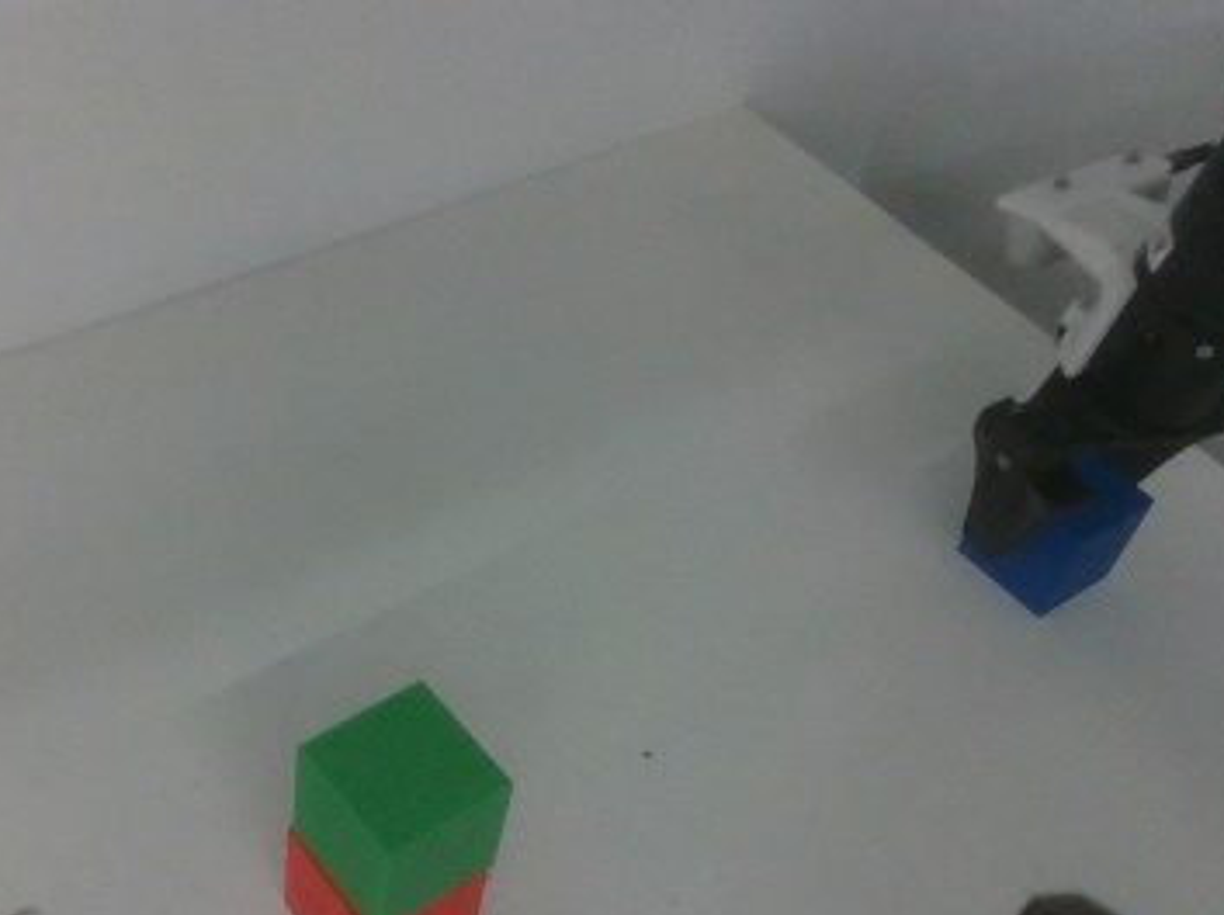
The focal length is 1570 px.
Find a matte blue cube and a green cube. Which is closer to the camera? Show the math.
Matte blue cube: at (1076, 549), depth ≈ 67.1 cm
Green cube: at (397, 781), depth ≈ 48.7 cm
Depths: 48.7 < 67.1
Closer: green cube
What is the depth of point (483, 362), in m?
0.777
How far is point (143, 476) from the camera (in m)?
0.707
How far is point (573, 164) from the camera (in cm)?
88.7
